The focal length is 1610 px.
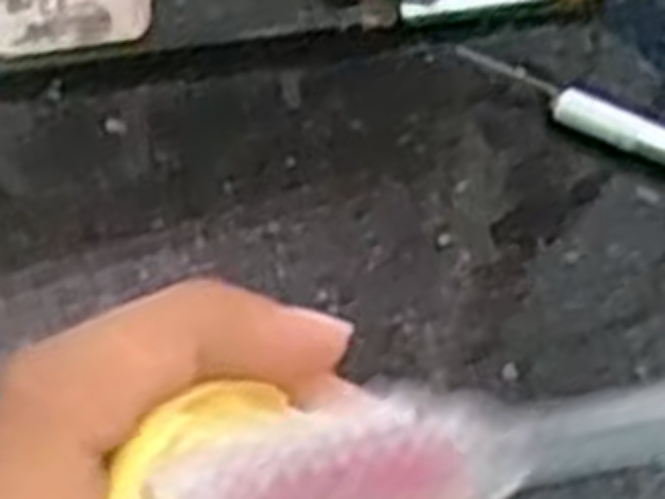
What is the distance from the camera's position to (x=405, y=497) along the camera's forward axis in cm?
17.6

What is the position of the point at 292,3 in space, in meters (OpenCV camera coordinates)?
(-0.010, -0.059, 0.395)

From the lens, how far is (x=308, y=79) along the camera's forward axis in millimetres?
381

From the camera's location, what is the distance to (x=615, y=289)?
0.351 metres

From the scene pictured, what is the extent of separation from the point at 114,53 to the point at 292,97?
0.044 meters

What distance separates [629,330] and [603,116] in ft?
0.181

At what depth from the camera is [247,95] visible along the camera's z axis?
37.8 centimetres

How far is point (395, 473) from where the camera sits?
0.576 feet

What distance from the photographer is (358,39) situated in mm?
388

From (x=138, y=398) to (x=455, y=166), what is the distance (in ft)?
0.638

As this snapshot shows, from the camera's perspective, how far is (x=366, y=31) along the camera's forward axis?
0.390m

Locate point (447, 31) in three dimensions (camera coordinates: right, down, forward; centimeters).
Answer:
(2.6, -5.1, 38.8)

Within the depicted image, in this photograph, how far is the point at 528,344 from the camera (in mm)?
342

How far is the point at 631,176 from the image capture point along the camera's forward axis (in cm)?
37.2

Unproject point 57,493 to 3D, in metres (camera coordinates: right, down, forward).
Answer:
(-0.031, 0.027, 0.177)
